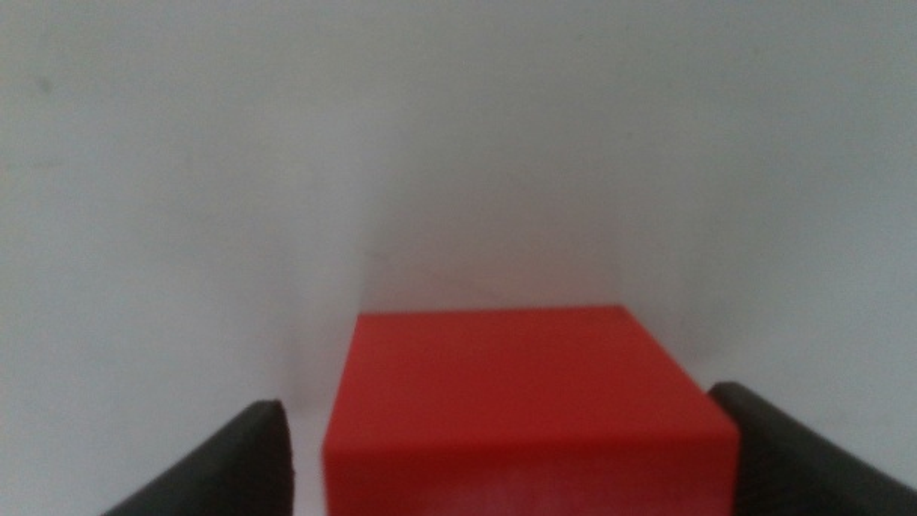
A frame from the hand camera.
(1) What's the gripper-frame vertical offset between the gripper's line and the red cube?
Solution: 1.6 cm up in the wrist view.
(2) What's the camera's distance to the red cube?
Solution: Depth: 9.8 cm.
